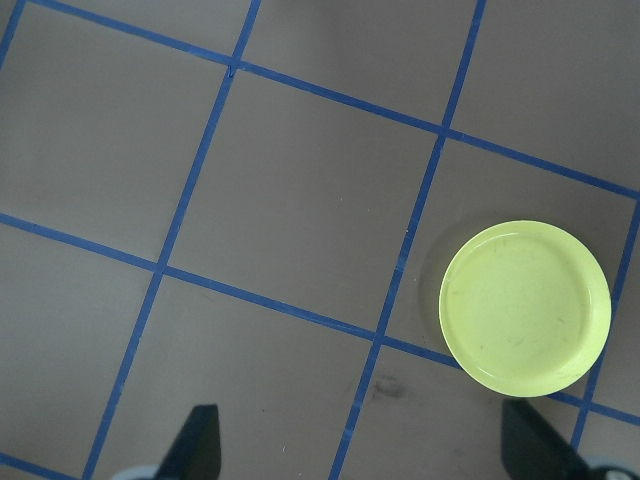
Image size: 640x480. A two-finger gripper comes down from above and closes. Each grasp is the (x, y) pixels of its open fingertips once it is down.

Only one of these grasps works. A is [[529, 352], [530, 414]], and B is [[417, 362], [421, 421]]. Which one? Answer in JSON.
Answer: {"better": "A", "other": "misses"}

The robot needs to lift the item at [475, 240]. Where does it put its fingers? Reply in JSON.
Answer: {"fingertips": [[571, 323], [612, 330]]}

